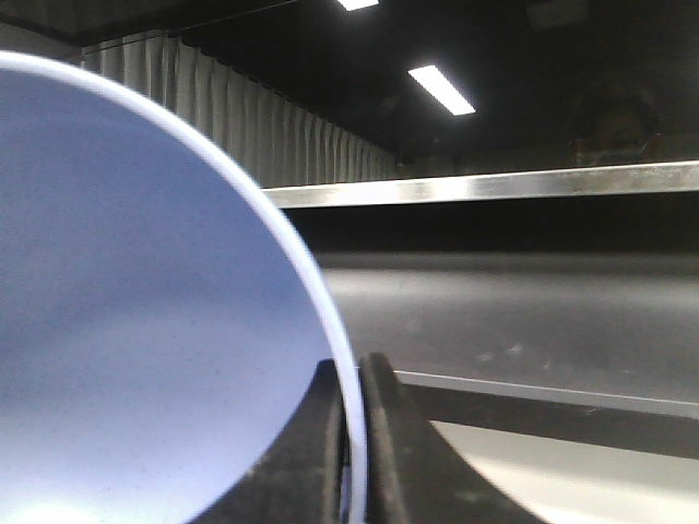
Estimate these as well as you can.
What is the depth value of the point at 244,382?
14 cm

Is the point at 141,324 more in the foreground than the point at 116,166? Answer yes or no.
no

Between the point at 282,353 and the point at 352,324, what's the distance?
21 cm

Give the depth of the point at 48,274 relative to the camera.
15 cm

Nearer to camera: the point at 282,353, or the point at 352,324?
the point at 282,353

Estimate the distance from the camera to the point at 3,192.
13 cm

